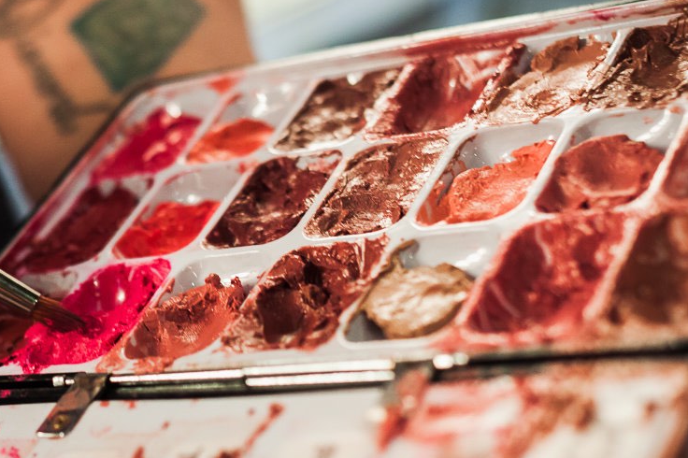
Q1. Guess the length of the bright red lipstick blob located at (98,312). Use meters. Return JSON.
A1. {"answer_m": 0.03}

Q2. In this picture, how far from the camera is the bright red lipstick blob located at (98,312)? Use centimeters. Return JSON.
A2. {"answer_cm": 29}

